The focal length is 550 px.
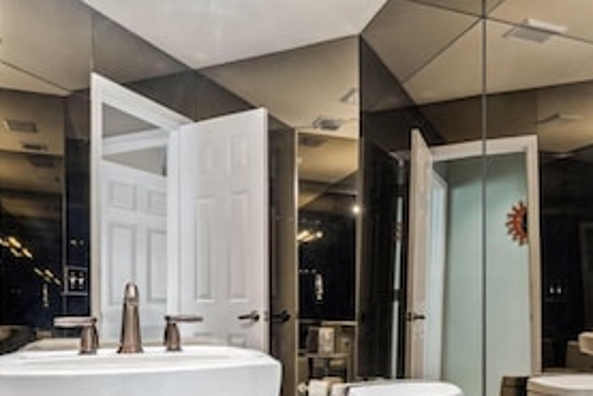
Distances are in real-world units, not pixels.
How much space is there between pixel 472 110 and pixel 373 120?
0.37 meters

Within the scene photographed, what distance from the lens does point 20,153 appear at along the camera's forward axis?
5.75 feet

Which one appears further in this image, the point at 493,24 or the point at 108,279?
the point at 493,24

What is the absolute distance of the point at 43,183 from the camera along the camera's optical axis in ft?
5.74

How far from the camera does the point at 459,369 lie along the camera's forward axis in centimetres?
194

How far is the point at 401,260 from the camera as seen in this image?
2092 millimetres

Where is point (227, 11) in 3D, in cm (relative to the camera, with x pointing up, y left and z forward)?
(60, 22, 203)

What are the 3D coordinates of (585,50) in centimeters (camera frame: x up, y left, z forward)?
(43, -87, 169)

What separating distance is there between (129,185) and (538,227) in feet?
4.38

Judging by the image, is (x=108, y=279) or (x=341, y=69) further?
(x=341, y=69)

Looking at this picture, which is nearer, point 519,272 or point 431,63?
point 519,272

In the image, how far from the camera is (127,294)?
161 cm

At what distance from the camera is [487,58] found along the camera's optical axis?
209 cm

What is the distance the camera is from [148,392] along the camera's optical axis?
1.07 m

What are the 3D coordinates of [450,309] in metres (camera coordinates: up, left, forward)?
(-0.43, -0.59, 2.03)

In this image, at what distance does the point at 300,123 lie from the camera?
2.05 metres

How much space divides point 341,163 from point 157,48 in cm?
71

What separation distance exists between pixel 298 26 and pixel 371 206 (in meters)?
0.68

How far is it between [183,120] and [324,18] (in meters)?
0.65

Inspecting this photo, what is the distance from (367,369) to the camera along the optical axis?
1.95 metres

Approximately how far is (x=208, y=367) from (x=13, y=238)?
0.85 m
